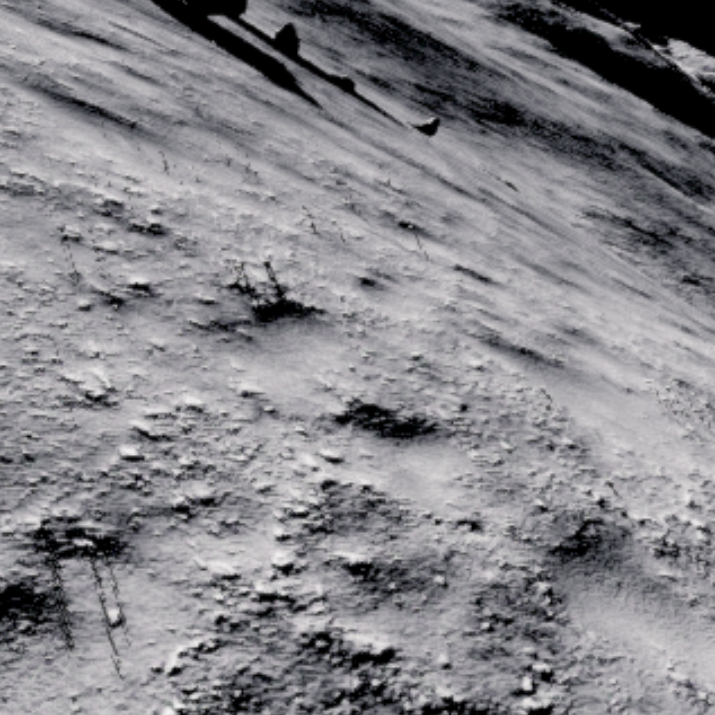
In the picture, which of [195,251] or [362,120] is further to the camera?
[362,120]

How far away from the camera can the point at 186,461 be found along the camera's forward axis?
277 centimetres

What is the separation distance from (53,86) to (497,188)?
1108 centimetres

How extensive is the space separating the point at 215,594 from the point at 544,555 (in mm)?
1700

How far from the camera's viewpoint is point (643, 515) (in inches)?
162

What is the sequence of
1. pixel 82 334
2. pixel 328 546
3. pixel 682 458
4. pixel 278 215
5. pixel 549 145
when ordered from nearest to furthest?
1. pixel 328 546
2. pixel 82 334
3. pixel 682 458
4. pixel 278 215
5. pixel 549 145

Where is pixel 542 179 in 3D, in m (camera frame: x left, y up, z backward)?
(-14.02, 13.14, -59.34)

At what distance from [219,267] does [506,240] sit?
252 inches

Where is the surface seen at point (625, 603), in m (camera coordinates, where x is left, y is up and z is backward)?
(-1.22, -1.12, -3.20)

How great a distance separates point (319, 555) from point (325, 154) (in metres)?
7.26

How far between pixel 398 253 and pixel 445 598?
15.0ft

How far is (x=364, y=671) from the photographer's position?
2179 mm

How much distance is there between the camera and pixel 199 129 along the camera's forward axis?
734 centimetres

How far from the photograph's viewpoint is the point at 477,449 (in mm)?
3957

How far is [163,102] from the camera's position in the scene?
7.52 m

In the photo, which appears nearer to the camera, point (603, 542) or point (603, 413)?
point (603, 542)

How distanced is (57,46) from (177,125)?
1.54 metres

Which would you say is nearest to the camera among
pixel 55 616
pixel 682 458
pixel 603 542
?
pixel 55 616

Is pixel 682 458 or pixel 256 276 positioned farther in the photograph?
pixel 682 458

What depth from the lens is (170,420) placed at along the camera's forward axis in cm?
298

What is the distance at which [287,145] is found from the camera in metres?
8.58

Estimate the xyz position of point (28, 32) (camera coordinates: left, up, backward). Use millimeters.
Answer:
(3191, 3054, -7419)

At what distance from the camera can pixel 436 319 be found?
5586mm
